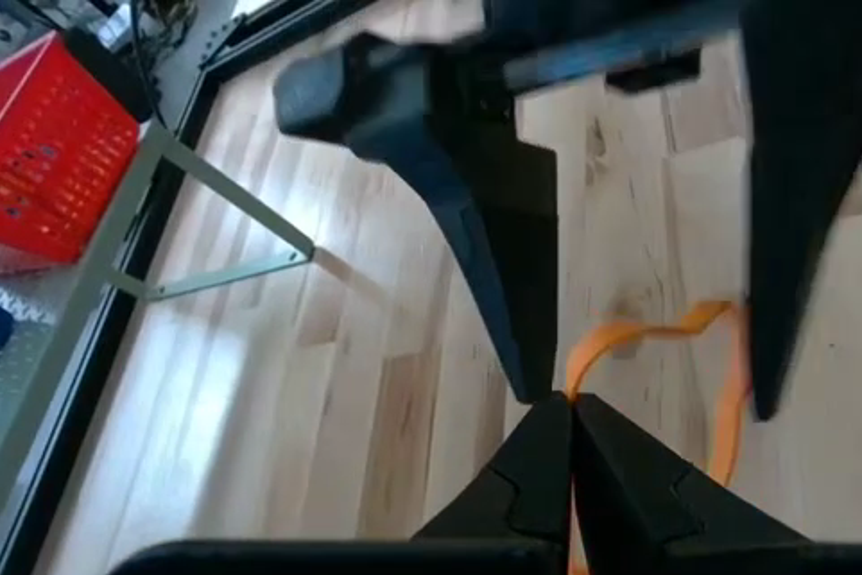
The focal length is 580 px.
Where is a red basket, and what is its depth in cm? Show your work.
Pixel: (36, 135)
Edge pixels: (37, 42), (37, 267)
Size in pixels = 267 - 42 = 225 px
Real size ≈ 11.7 cm
Depth = focal length · real size / size in pixels = 580 · 11.7 / 225 = 30.2 cm
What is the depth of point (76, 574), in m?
0.415
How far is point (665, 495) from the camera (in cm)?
6.7
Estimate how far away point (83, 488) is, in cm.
45.7
